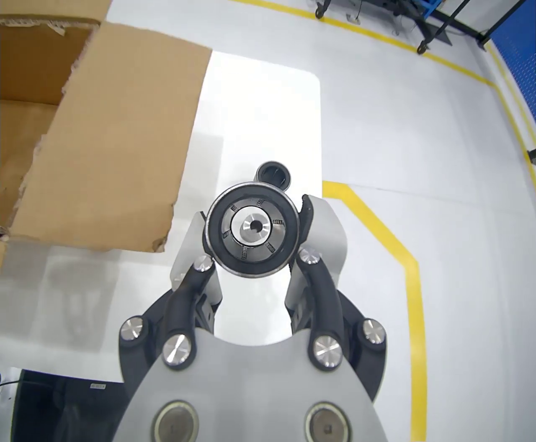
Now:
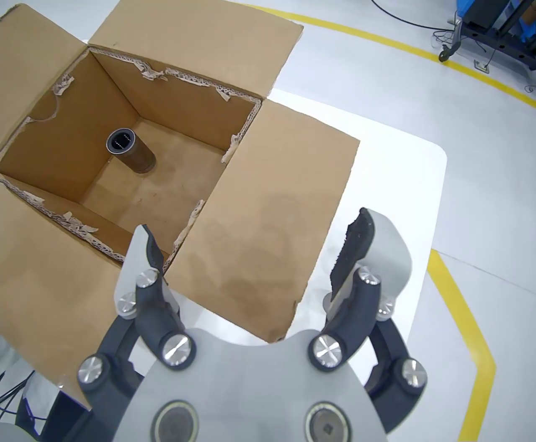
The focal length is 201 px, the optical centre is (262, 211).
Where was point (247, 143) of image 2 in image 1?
[86, 65]
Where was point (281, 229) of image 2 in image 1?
[140, 139]
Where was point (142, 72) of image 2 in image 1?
out of view
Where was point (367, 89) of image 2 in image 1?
[257, 51]
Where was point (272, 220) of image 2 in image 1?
[128, 133]
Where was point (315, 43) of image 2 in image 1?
[195, 9]
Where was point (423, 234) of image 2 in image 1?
[313, 150]
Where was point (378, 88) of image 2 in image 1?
[267, 48]
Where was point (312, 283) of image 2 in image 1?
hidden
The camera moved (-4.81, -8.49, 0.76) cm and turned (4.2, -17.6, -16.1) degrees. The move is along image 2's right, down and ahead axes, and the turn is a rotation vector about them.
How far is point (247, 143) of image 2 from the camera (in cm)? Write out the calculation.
Match in image 1: (86, 65)
Lens distortion: too large to triangulate
Depth by eye ~ 21.7 cm
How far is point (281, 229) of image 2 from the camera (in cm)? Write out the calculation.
Match in image 1: (140, 139)
Lens distortion: small
Corrected for the turn = (140, 139) rotated by (-4.2, 17.6, 16.1) degrees = (233, 143)
Shift in y = 143 - 229 = -86 px
Pixels from centre = 143 - 211 = -68 px
Depth = (focal length * move down - pixels from centre * move ahead) / shift = (201 * (-8.49) - (-68) * 0.76) / (-86) = (-1706.49 - (-51.68)) / (-86) = -1654.81 / (-86) = 19.2 cm
